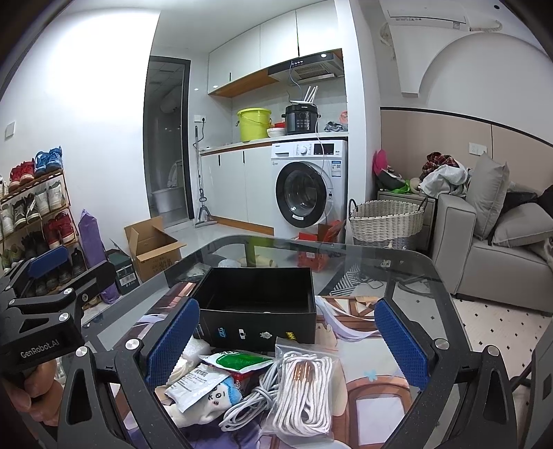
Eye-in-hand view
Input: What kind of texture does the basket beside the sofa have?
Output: A woven wicker texture
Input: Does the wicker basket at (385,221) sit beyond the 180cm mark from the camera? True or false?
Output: false
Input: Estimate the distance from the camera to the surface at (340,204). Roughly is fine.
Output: 142cm
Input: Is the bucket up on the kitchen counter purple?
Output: No, it's yellow-green
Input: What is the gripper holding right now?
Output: Nothing; its jaws are open
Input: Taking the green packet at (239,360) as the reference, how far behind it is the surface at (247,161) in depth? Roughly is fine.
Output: 173cm
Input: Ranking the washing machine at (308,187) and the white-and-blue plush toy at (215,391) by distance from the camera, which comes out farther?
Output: the washing machine
